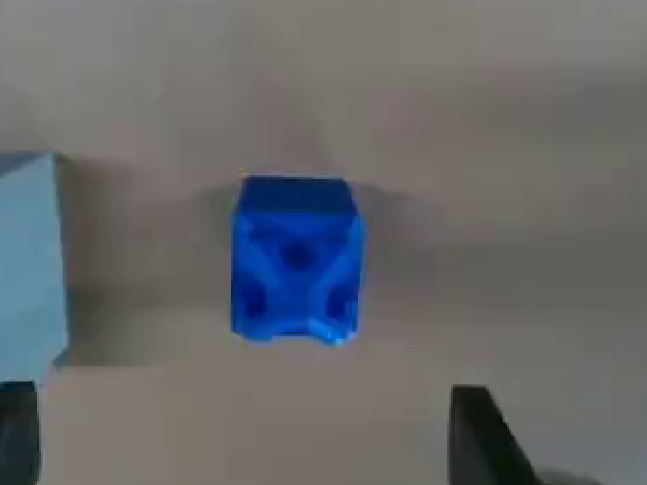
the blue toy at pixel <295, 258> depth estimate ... 24.5 cm
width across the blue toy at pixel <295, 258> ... 4.5 cm
